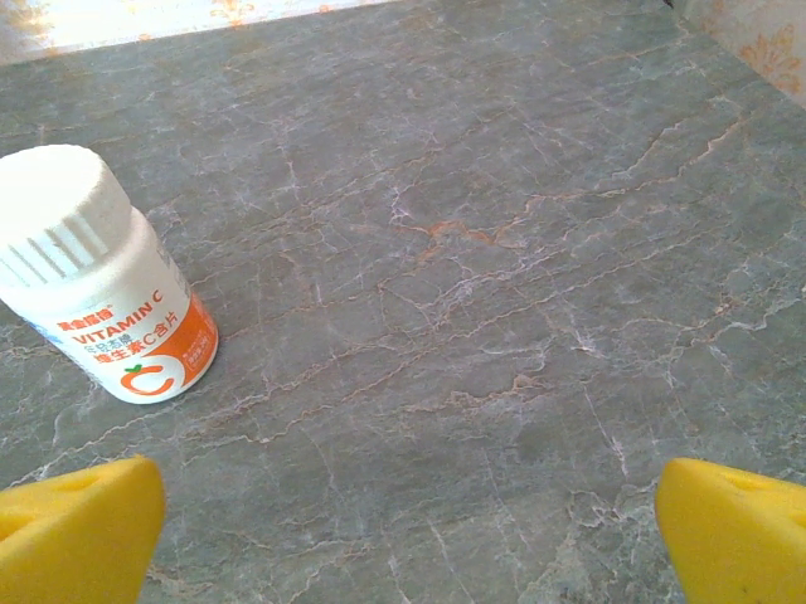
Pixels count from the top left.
Suppose the image is mirrored across its horizontal midline. Is the ribbed cap at (66, 208) then right or left of centre?

left

Sweeping your eyes across from the left edge, would the ribbed cap at (66, 208) be seen before or after the midpoint?

before

